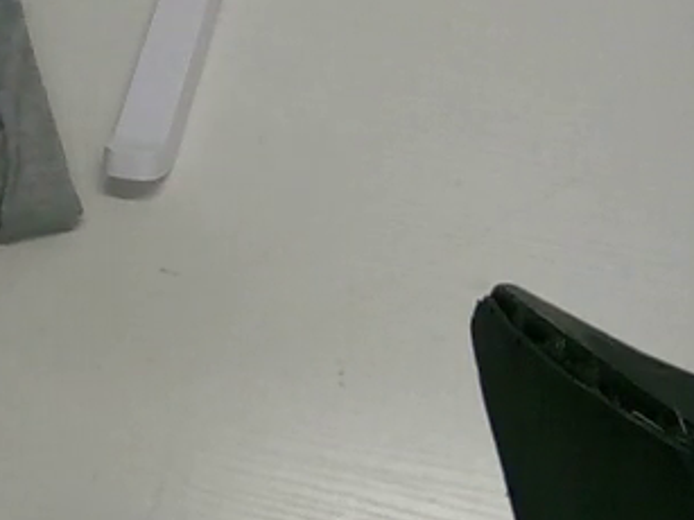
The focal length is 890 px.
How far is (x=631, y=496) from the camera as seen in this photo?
0.330 ft

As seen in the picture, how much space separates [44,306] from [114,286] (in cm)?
3.5

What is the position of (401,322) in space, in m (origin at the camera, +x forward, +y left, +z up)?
(0.425, -0.022, -0.028)

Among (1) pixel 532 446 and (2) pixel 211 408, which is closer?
(1) pixel 532 446

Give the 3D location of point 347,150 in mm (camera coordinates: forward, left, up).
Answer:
(459, 3, 58)

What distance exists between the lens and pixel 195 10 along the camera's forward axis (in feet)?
1.531

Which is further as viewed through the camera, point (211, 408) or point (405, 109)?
point (405, 109)

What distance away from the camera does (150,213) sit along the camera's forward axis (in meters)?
0.439

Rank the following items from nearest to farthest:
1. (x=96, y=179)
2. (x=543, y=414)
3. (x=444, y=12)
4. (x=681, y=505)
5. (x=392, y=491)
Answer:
1. (x=681, y=505)
2. (x=543, y=414)
3. (x=392, y=491)
4. (x=96, y=179)
5. (x=444, y=12)

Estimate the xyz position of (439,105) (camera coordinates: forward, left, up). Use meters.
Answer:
(0.473, -0.047, 0.083)

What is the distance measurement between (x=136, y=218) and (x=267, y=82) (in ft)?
0.347

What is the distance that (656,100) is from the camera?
1.586 feet

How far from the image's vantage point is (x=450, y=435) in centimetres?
40.7

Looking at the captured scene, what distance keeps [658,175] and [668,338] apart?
3.35 inches

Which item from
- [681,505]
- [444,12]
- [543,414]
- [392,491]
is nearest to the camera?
[681,505]

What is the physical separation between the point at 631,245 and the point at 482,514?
150 millimetres

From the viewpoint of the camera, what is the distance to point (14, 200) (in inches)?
16.41

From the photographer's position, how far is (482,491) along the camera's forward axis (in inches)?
15.71

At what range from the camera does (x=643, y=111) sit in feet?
1.576

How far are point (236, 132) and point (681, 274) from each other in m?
0.228

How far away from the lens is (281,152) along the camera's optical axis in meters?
0.457

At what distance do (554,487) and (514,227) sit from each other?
1.101 feet

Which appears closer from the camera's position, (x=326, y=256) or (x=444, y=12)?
(x=326, y=256)
